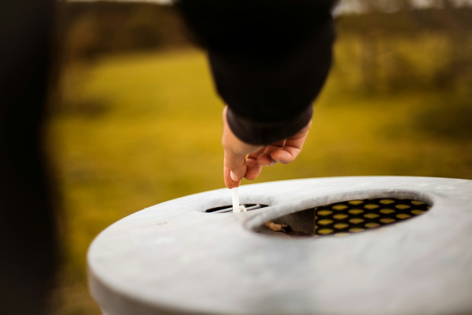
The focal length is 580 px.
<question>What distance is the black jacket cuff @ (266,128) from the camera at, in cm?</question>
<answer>The distance between the lens and the black jacket cuff @ (266,128) is 62.1 cm.</answer>
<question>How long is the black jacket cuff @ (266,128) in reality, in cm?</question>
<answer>The estimate for the length of the black jacket cuff @ (266,128) is 8.5 cm.</answer>
